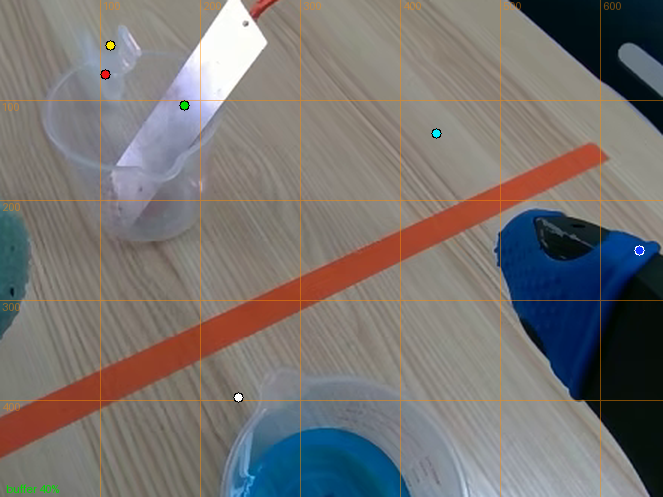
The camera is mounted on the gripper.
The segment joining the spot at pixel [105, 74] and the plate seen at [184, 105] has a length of 2.1 inches.
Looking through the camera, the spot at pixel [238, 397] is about 12.9 inches away.
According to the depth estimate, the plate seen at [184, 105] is 13.2 inches from the camera.
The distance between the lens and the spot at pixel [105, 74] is 13.3 inches.
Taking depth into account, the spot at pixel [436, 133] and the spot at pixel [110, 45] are 10.7 inches apart.
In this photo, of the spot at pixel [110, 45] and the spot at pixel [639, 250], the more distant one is the spot at pixel [110, 45].
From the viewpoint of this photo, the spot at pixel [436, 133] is 17.9 inches away.
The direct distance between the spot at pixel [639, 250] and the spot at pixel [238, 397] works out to 10.7 inches.
